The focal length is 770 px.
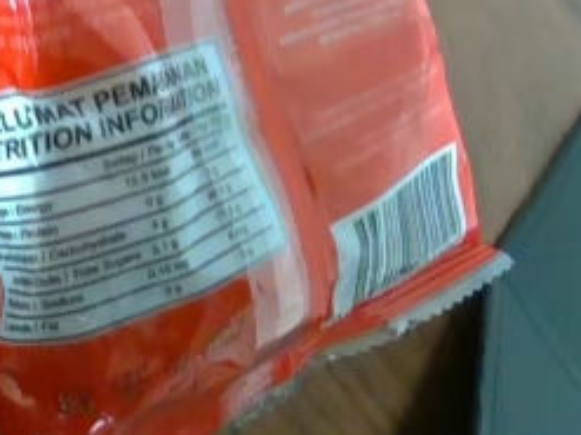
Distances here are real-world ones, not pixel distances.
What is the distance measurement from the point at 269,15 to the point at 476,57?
9.2cm

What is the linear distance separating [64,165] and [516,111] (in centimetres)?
13.8

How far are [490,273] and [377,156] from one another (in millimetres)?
48

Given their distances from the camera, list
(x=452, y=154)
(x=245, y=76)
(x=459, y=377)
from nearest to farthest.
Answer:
(x=245, y=76) → (x=452, y=154) → (x=459, y=377)

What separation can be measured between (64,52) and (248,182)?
0.103 ft

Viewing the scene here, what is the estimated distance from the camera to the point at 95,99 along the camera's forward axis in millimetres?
88

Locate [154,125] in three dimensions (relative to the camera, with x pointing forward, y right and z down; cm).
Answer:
(9.4, -1.7, -1.1)

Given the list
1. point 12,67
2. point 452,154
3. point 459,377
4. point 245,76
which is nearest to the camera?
point 12,67

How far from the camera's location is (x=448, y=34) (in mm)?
182

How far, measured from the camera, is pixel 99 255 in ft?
0.30

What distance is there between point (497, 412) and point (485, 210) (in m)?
0.05

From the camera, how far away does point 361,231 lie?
0.413 feet

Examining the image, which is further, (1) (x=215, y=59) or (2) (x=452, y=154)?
(2) (x=452, y=154)

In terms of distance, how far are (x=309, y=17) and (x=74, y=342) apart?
0.195 ft

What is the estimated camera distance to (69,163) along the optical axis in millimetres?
88

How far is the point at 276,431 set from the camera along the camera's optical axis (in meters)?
0.16

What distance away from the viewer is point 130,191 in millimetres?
93

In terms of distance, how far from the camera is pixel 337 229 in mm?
121

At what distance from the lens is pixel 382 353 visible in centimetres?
17.4

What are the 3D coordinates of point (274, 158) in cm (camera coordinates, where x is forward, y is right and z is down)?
(10.9, -0.3, -0.8)

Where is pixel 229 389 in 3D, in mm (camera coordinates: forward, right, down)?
(113, -9, 25)
